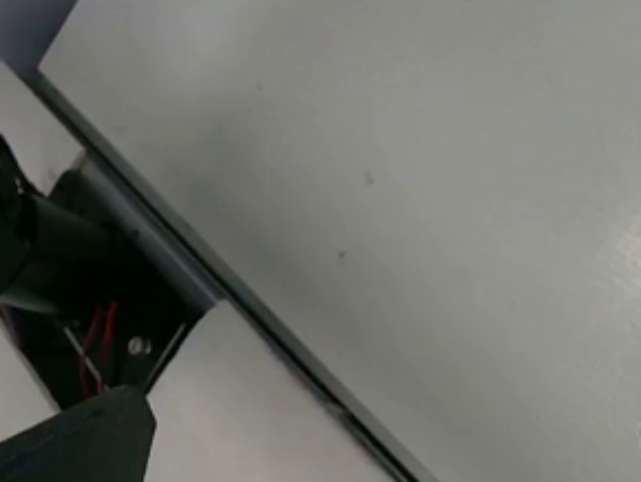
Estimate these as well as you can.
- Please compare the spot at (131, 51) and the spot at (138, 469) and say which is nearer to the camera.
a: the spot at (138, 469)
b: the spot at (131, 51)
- a
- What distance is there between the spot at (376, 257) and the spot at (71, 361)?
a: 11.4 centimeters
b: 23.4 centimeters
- b
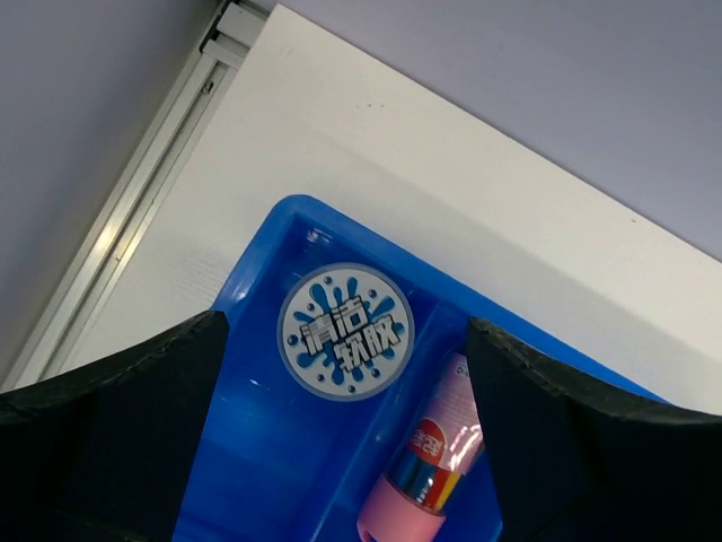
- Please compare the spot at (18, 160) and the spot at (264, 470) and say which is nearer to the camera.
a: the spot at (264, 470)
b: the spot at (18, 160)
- b
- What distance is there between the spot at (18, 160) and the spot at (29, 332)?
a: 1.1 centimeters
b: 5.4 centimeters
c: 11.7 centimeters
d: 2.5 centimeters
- c
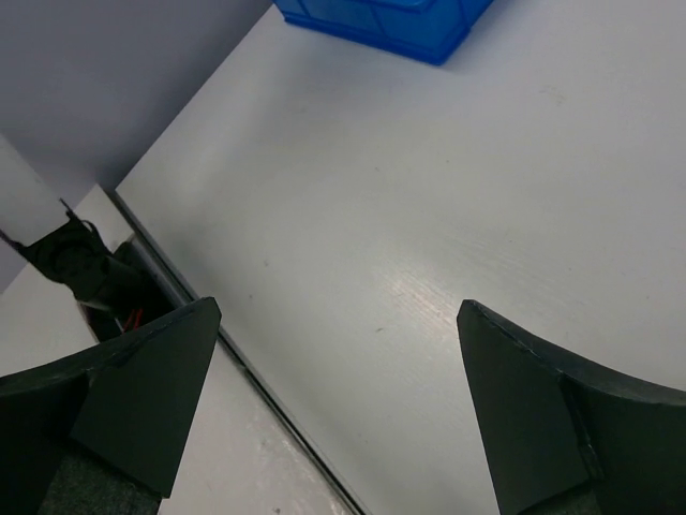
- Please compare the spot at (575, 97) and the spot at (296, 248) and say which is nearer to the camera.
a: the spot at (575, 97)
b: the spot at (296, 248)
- a
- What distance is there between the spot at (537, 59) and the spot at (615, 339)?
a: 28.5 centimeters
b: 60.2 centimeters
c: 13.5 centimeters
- a
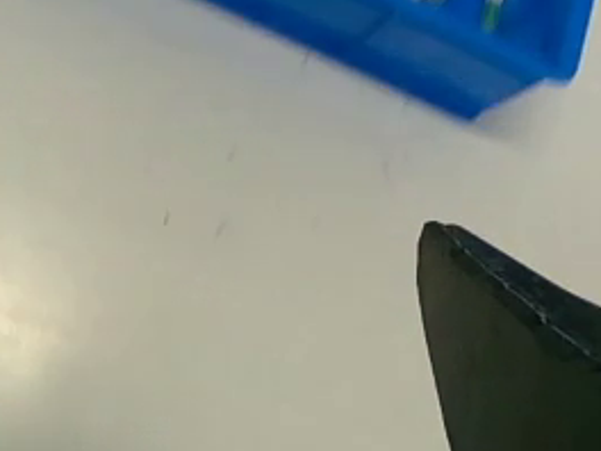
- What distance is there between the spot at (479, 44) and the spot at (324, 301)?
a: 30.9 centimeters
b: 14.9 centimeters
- b
